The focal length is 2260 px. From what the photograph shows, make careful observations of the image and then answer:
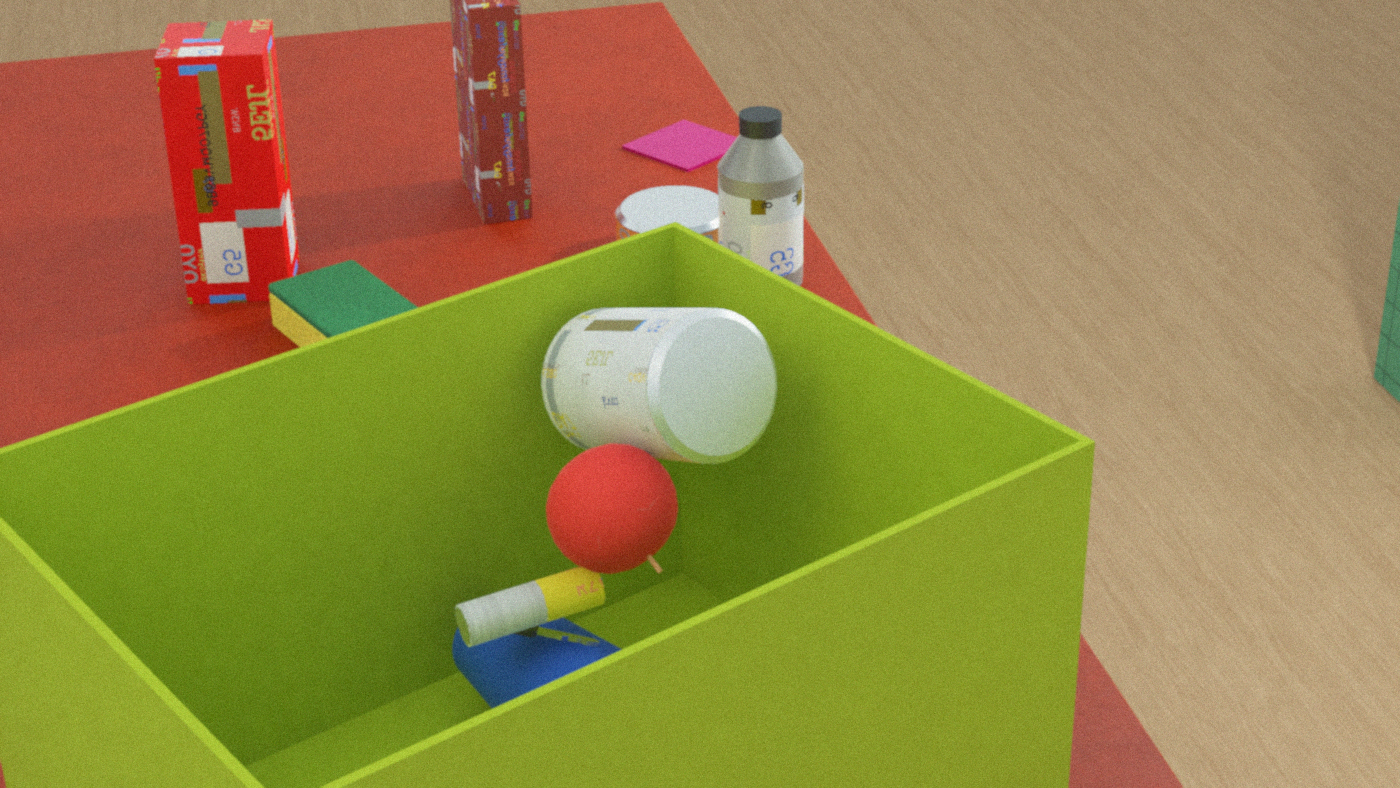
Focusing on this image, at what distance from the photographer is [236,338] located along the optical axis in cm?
156.2

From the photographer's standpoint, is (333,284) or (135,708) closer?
(135,708)

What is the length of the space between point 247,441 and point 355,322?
0.446 meters

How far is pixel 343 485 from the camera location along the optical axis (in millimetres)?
1113

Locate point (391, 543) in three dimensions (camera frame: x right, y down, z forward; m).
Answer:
(-0.156, 0.076, 1.146)

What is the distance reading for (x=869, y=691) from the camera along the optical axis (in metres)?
0.948

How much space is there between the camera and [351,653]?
1.157 meters

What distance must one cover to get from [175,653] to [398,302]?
1.592ft

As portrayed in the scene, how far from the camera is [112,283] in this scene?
164.2 cm

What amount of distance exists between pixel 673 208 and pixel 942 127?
2.180 metres

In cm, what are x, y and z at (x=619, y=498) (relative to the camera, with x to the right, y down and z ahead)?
(-3.8, 4.9, 105.8)

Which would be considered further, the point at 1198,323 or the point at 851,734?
the point at 1198,323

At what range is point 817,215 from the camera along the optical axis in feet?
11.383

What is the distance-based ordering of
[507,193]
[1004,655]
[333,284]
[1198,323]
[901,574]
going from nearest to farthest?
1. [901,574]
2. [1004,655]
3. [333,284]
4. [507,193]
5. [1198,323]

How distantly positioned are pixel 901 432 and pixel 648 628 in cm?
23.0

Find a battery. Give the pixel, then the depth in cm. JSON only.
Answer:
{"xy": [529, 605], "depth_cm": 108.1}

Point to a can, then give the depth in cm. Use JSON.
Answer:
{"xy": [661, 382], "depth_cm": 105.5}

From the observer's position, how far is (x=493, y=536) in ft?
3.897

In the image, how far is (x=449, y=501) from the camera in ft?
3.804
